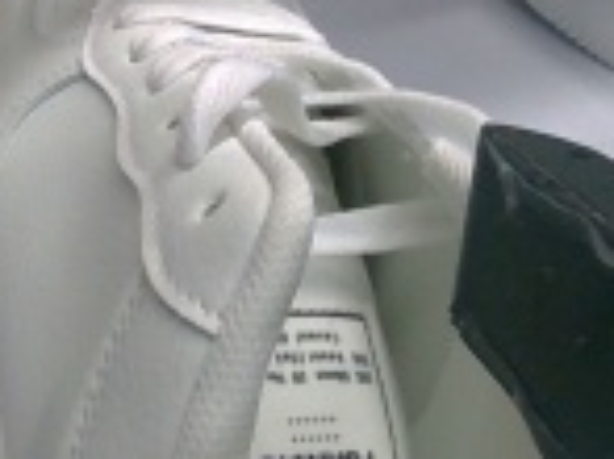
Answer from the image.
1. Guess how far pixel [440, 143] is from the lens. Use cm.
Approximately 16.7cm.
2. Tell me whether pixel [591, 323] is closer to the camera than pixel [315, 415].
yes
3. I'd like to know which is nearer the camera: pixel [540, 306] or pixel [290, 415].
I'd say pixel [540, 306].
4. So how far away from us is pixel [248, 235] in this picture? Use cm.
11.8cm, roughly.
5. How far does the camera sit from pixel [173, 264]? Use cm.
Depth: 12.2cm.
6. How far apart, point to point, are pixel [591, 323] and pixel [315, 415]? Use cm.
Just about 8.1cm.
